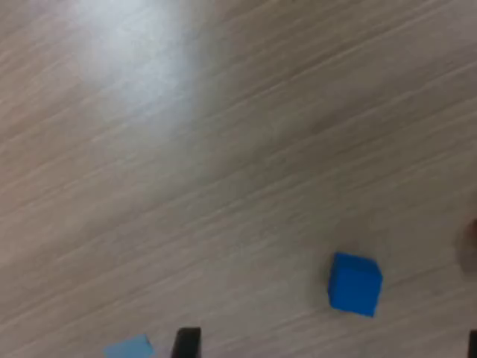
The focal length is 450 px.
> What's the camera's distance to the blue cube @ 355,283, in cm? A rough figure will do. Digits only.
27
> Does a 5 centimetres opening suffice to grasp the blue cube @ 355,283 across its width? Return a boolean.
True
